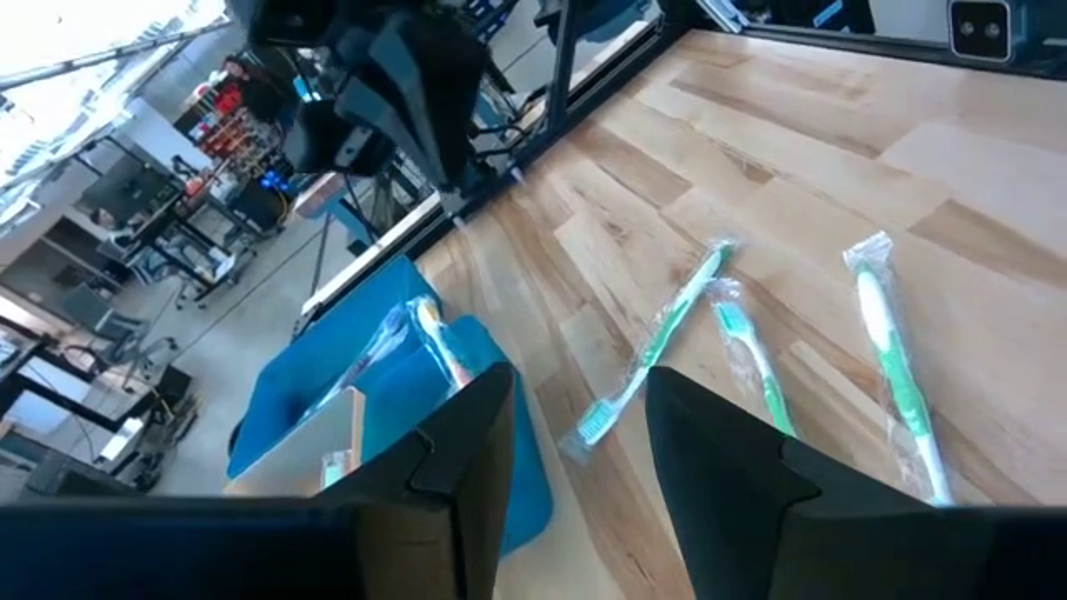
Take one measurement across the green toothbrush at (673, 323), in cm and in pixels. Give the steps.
Actual span ≈ 18.7 cm
Opposite edges: (580, 443), (731, 249)
Span in pixels = √((731 - 580)² + (443 - 249)²) = 246 px
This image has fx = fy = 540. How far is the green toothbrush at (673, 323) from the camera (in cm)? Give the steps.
Depth = focal length × actual span / span in pixels = 540 × 18.7 / 246 = 41.0 cm
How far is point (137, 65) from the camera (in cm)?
451.9
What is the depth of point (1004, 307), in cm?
27.1
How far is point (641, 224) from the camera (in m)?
0.513
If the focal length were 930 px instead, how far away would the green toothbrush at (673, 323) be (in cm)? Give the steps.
Depth = focal length × actual span / span in pixels = 930 × 18.7 / 246 = 70.7 cm
